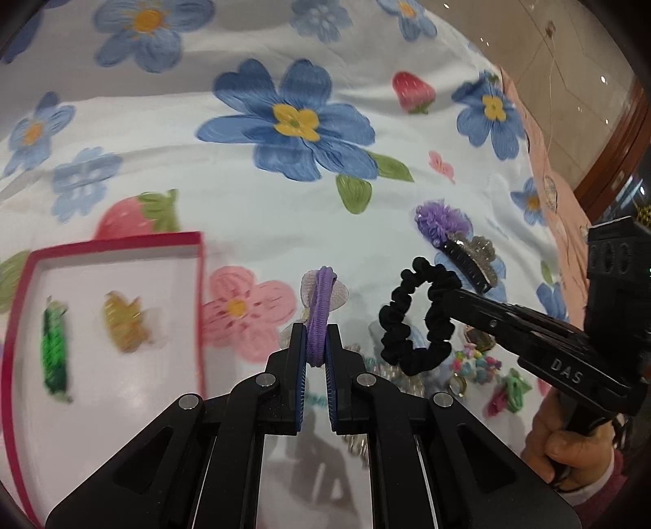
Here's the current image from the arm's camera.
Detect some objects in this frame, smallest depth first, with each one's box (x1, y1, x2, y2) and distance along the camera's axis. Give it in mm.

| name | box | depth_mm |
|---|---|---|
| yellow hair claw clip | [103, 291, 151, 352] | 131 |
| silver hair clip | [441, 233, 498, 294] | 273 |
| purple flower hair accessory | [415, 200, 471, 248] | 301 |

